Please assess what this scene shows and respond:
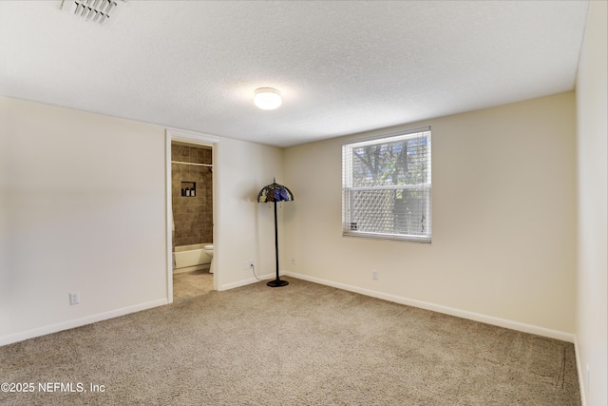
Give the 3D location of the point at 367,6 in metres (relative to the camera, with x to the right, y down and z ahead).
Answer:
(0.32, -1.00, 1.50)

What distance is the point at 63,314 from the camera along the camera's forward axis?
3.04 m

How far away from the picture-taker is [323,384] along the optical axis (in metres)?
2.11

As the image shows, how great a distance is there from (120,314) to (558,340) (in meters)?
4.51

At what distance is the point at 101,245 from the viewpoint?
10.8ft

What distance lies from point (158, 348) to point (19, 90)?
2609mm

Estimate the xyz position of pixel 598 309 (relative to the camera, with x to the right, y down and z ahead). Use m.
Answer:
(1.35, 0.49, 1.35)

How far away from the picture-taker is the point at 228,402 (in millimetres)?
1916

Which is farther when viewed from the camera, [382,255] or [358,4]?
[382,255]

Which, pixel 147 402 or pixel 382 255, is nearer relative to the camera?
pixel 147 402

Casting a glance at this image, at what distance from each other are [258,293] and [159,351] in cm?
174

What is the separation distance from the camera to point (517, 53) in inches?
77.9

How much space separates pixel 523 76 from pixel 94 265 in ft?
14.7

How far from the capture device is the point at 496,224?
3.04 meters

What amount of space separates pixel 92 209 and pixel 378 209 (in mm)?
3464

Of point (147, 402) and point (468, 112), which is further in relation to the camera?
point (468, 112)

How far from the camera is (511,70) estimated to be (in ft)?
7.33

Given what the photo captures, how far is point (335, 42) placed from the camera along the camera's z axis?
1.84 meters

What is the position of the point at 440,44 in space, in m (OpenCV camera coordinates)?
(0.86, -1.01, 1.86)

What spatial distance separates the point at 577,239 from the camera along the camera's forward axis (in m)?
2.53

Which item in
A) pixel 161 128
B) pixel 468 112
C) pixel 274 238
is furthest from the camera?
pixel 274 238

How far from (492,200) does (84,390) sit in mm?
3886

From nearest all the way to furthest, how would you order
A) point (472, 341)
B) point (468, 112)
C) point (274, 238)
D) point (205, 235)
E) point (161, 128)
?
point (472, 341)
point (468, 112)
point (161, 128)
point (274, 238)
point (205, 235)
